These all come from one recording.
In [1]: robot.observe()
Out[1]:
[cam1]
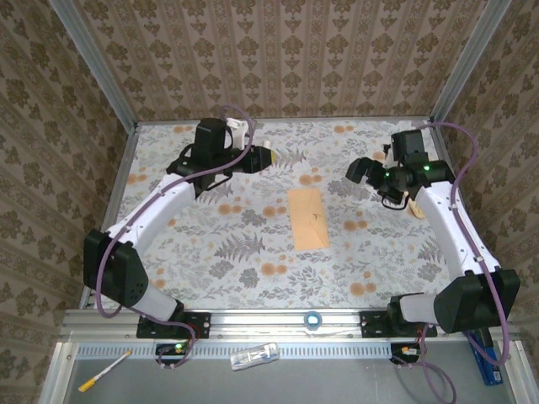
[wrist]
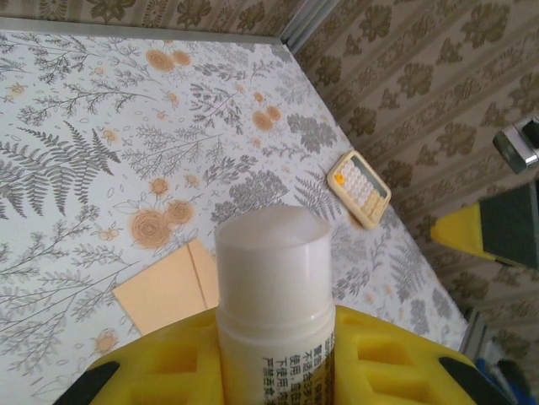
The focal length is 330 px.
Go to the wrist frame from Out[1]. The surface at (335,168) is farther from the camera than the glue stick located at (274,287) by 53.5 cm.
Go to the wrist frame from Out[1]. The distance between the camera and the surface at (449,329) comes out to 61.1 cm.
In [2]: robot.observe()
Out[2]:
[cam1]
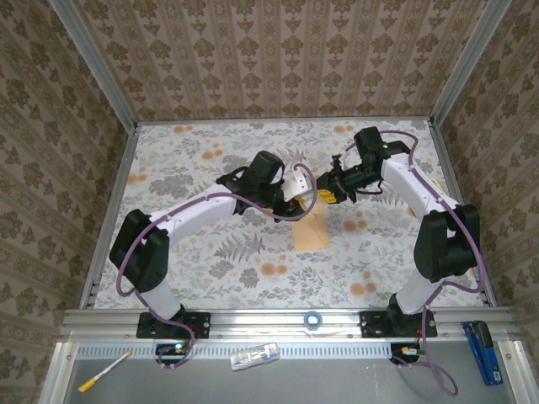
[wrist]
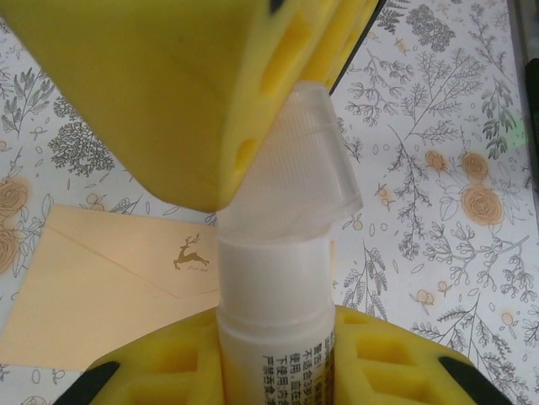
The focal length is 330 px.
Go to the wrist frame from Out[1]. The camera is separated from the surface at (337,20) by 70.2 cm.
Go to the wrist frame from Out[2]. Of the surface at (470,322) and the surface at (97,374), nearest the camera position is the surface at (97,374).
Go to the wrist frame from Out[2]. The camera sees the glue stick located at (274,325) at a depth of 5.9 cm.
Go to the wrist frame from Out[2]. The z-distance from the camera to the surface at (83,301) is 22.6 cm.
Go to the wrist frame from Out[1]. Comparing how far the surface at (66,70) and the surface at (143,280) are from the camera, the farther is the surface at (66,70).
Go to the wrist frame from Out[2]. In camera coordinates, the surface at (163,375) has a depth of 6.1 cm.
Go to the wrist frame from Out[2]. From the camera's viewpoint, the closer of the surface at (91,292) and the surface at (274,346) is the surface at (274,346).
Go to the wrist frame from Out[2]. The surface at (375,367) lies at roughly 6.1 cm from the camera.
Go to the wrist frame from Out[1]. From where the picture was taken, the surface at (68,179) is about 33.1 cm away.
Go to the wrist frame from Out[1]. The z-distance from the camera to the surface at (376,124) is 71.5 cm.
